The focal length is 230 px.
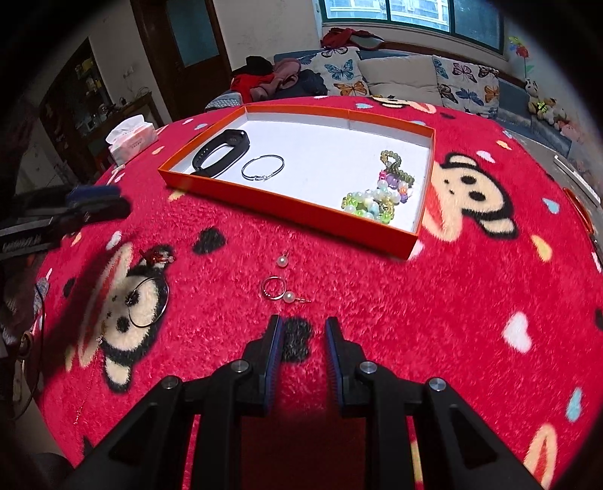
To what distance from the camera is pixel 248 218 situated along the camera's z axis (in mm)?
206

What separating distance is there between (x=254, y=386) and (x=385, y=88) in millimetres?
1777

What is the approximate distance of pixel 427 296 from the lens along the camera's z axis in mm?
139

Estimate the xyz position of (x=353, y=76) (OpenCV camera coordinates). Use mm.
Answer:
(359, -1297, 1222)

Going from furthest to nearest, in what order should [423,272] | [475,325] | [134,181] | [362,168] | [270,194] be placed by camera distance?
[134,181]
[362,168]
[270,194]
[423,272]
[475,325]

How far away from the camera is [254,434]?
0.10m

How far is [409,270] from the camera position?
0.503 ft

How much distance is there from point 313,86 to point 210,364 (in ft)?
4.93

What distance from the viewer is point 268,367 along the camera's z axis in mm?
81

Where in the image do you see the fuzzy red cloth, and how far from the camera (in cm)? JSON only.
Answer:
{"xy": [377, 301], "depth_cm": 14.5}

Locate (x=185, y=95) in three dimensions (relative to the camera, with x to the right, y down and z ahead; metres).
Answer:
(-1.233, -1.743, 1.763)

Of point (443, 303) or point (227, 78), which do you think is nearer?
point (443, 303)

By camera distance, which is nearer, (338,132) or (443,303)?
(443,303)

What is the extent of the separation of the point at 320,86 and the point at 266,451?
157.9 cm

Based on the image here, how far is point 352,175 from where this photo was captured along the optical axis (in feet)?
0.71

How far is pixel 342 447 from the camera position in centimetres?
9.3

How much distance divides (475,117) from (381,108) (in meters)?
0.22

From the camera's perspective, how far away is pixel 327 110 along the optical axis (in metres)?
0.27

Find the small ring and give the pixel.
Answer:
(271, 288)
